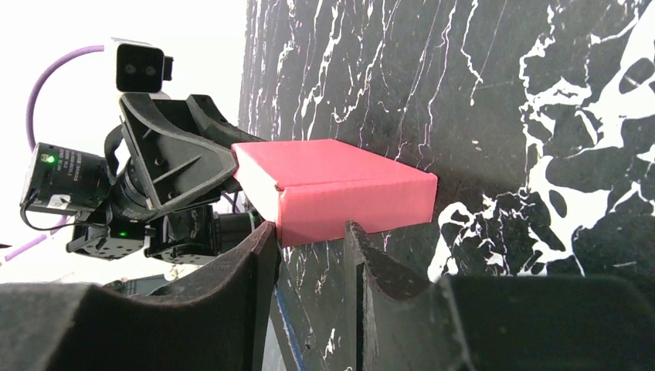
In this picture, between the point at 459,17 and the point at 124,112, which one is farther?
the point at 124,112

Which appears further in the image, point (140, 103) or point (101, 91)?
point (101, 91)

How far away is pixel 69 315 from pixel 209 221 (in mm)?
456

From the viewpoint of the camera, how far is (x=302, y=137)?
34.1 cm

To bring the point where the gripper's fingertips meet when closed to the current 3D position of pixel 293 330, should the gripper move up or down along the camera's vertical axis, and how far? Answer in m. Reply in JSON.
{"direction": "down", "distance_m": 0.148}

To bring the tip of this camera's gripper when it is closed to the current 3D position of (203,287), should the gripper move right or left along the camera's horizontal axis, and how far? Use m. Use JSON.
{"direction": "left", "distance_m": 0.020}

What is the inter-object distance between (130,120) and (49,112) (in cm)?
47.0

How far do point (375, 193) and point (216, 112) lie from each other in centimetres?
20.9

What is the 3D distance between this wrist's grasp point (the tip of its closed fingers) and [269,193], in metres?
0.024

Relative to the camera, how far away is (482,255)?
0.144 meters

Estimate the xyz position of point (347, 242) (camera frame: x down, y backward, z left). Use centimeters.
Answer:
(2.2, -13.7, -0.8)

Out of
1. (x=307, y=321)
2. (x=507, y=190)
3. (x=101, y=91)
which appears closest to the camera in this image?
(x=507, y=190)

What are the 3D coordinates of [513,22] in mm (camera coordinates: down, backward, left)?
(-64, -128, -71)

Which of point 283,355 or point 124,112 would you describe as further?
point 283,355

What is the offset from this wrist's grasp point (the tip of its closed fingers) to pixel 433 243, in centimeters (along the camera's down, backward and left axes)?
(1.1, -2.2, -6.2)

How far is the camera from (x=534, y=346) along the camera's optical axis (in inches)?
1.16

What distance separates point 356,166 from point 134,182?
0.753 ft

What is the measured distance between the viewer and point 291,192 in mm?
139

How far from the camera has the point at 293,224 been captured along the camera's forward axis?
142 millimetres

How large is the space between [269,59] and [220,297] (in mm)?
436

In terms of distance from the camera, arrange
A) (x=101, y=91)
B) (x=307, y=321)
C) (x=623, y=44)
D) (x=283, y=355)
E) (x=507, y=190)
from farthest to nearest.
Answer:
1. (x=101, y=91)
2. (x=283, y=355)
3. (x=307, y=321)
4. (x=507, y=190)
5. (x=623, y=44)

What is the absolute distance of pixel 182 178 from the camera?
0.262 m

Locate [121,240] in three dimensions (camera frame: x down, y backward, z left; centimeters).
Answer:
(5.6, -35.9, 22.3)

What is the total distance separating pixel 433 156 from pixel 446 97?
0.029 metres

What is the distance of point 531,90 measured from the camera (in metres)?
0.122

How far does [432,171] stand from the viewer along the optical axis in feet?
0.562

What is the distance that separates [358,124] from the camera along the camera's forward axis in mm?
238
